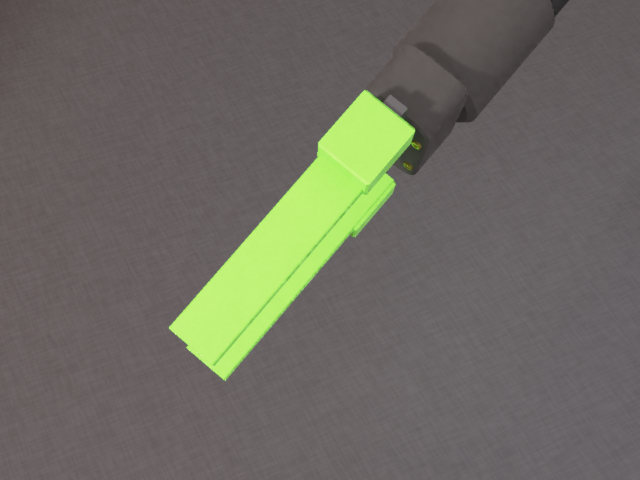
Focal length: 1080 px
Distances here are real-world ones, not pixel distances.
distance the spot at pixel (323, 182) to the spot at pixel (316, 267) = 7.6cm
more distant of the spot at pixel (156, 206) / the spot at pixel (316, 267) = The spot at pixel (156, 206)
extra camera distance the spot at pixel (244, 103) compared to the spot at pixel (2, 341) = 17.5cm
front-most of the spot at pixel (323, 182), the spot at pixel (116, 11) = The spot at pixel (323, 182)
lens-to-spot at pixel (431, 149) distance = 49.2cm
